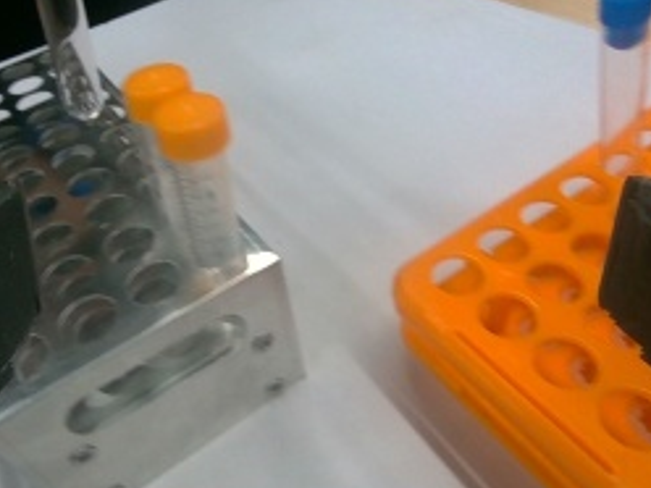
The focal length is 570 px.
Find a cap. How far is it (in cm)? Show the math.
Location: (190, 122)
Edges: (157, 136), (224, 119)
Span in the image = √((224 - 157)² + (136 - 119)²) = 69 px
Physical span ≈ 1.9 cm
Distance = focal length × physical span / span in the image = 570 × 1.9 / 69 = 15.7 cm
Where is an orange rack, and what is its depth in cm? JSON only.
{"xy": [513, 331], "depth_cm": 18.7}
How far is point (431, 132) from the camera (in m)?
0.345
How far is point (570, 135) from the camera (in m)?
0.322
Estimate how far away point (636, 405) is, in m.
0.161
